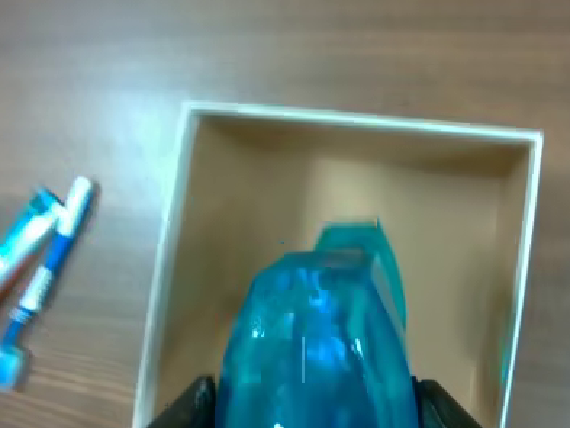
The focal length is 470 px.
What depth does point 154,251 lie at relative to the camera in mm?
378

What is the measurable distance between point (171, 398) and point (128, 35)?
0.293m

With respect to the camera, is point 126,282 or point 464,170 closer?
point 464,170

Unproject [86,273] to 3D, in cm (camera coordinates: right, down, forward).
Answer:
(-15.9, 4.8, 39.4)

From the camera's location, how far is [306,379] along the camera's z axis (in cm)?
7.5

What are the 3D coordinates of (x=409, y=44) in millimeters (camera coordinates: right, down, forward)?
(90, -122, 334)

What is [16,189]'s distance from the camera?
0.422 metres

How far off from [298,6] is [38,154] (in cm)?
25.1

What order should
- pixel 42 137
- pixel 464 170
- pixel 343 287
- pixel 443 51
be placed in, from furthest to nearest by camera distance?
pixel 42 137, pixel 443 51, pixel 464 170, pixel 343 287

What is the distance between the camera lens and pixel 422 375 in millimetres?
309

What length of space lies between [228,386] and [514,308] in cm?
17.8

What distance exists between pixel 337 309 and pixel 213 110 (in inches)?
7.77

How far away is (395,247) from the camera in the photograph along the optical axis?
322mm

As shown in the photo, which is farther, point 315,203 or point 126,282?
point 126,282

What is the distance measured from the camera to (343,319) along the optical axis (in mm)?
80

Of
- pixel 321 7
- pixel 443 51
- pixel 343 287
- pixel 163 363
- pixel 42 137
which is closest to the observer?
pixel 343 287

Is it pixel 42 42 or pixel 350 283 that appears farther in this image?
pixel 42 42

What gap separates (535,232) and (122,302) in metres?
0.310

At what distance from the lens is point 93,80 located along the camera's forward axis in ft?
1.344

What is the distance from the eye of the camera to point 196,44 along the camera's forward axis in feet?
1.261

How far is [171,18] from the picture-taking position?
39.3 cm

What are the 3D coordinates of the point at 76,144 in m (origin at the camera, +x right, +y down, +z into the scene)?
(-0.173, -0.058, 0.409)

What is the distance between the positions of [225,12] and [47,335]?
0.299 meters
